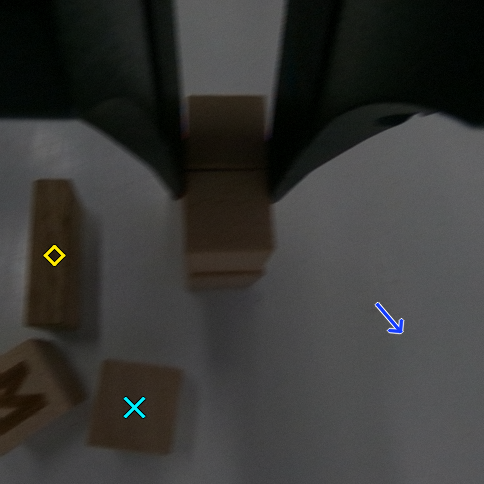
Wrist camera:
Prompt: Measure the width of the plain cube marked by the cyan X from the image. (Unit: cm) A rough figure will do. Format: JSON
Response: {"answer_cm": 3}

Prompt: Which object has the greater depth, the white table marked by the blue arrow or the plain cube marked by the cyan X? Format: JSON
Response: {"answer": "white table"}

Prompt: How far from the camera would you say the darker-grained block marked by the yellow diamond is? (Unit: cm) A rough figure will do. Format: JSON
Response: {"answer_cm": 15}

